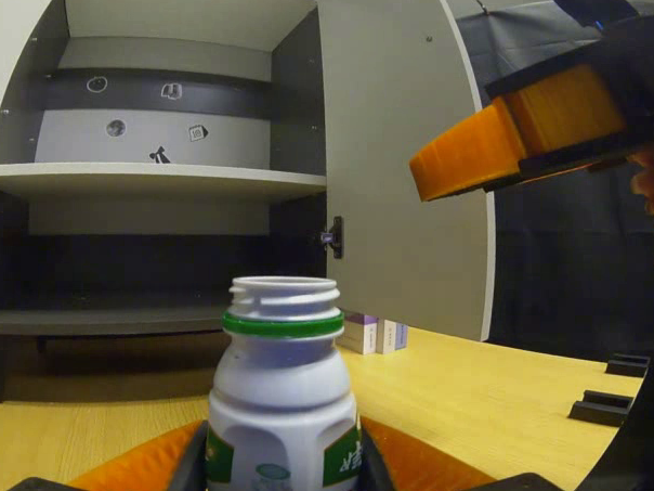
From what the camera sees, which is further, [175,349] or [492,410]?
[175,349]

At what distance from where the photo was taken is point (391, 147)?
0.390 metres

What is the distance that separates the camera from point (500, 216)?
1.117 metres

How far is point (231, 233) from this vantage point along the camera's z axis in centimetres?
68.3

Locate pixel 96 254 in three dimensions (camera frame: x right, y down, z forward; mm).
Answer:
(-430, 15, 548)

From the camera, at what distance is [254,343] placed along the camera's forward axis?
9.5 centimetres

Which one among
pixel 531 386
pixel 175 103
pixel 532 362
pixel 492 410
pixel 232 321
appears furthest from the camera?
pixel 175 103

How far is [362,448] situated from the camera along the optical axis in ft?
0.363

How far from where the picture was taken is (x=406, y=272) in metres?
0.370

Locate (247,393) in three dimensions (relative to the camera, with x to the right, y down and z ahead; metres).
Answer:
(-0.022, 0.050, 0.092)

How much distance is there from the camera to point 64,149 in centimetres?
51.5

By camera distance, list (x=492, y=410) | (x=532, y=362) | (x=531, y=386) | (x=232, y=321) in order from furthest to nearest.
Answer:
(x=532, y=362)
(x=531, y=386)
(x=492, y=410)
(x=232, y=321)

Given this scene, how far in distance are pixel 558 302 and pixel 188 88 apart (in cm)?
125.8

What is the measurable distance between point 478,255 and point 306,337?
24.4cm

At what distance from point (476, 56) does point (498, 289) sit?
103.4 centimetres

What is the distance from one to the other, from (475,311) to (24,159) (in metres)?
0.708

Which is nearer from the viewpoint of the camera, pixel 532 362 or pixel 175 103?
pixel 532 362

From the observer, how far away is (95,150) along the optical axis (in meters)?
0.551

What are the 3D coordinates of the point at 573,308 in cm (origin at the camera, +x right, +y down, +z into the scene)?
(81.7, 21.6, 90.9)

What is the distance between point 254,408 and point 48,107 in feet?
2.516

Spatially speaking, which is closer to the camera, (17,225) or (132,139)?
(17,225)

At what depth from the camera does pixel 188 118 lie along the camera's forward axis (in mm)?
649

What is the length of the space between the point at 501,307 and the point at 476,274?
3.172 feet
